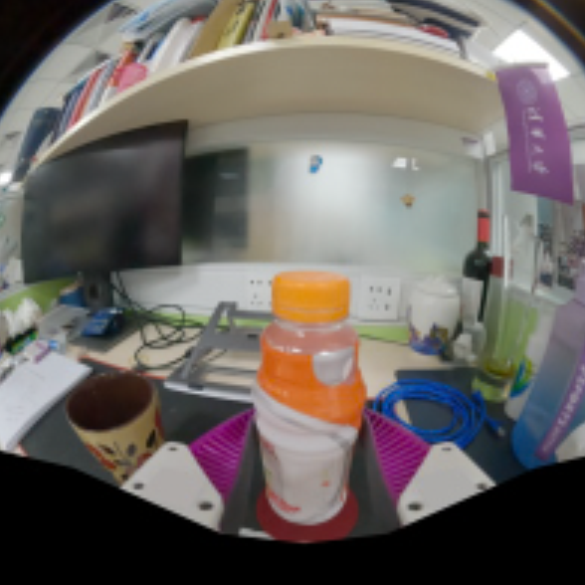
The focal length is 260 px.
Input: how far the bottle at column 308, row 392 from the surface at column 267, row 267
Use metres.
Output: 0.45 m
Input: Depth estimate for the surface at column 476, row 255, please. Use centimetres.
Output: 40 cm
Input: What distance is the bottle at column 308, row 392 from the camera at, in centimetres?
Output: 10 cm
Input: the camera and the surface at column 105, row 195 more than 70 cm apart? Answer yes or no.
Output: no
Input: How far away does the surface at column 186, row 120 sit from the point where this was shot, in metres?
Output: 0.42 m
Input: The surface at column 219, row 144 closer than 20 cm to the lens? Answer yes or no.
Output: no
